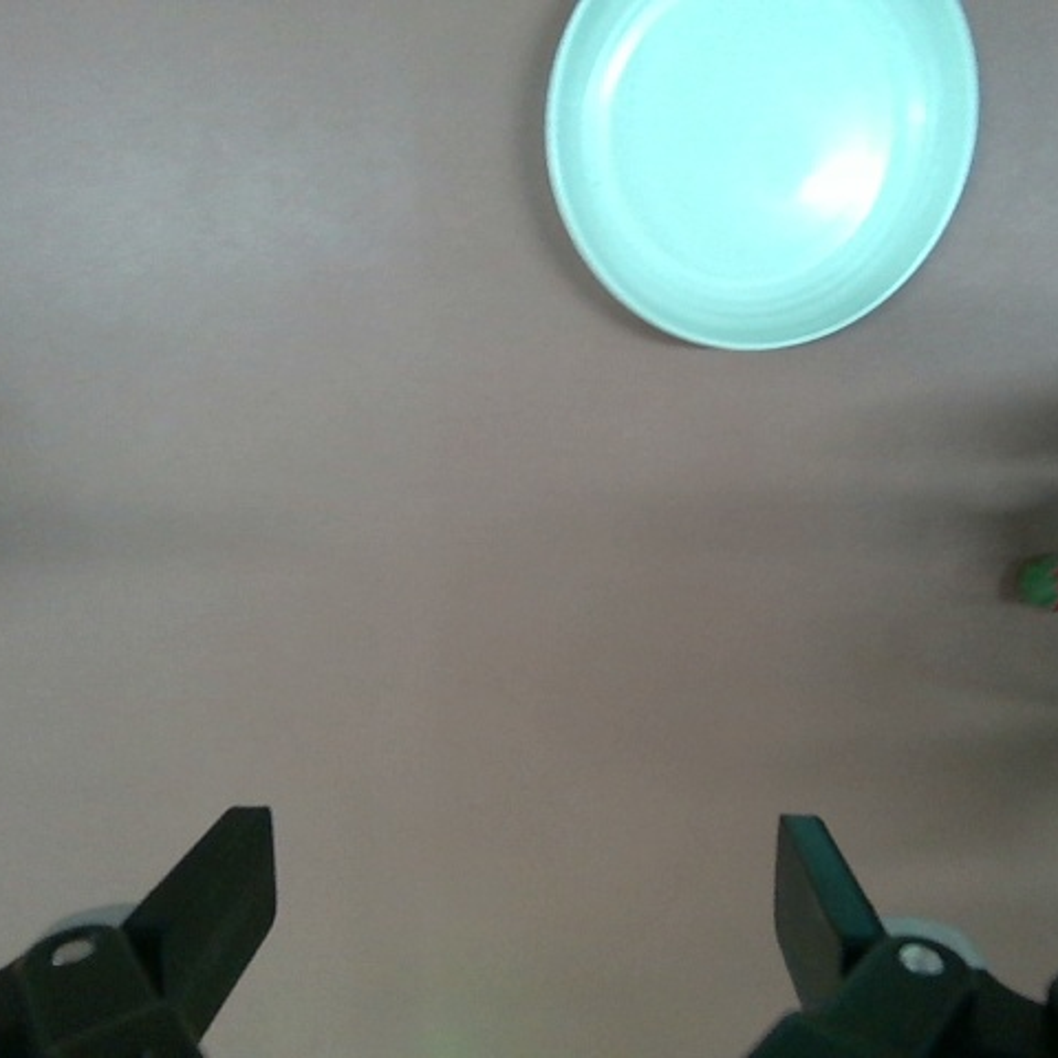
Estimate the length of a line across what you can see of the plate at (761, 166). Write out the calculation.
Real size ≈ 19.6 cm
Edges: (549, 175), (966, 175)
Size in the image = 966 - 549 = 417 px
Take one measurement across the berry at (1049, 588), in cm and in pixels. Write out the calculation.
Real size ≈ 3.3 cm
Edges: (1049, 554), (1049, 611)
Size in the image = 611 - 554 = 57 px
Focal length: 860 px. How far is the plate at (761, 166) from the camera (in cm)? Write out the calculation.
Depth = focal length × real size / size in the image = 860 × 19.6 / 417 = 40.4 cm
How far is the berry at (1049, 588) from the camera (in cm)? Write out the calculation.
Depth = focal length × real size / size in the image = 860 × 3.3 / 57 = 49.8 cm
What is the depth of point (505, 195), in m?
0.420
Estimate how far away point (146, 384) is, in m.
0.442
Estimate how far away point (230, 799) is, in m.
0.521
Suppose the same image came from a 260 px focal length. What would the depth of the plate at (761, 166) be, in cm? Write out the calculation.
Depth = focal length × real size / size in the image = 260 × 19.6 / 417 = 12.2 cm
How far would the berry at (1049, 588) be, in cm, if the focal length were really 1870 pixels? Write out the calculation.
Depth = focal length × real size / size in the image = 1870 × 3.3 / 57 = 108.3 cm
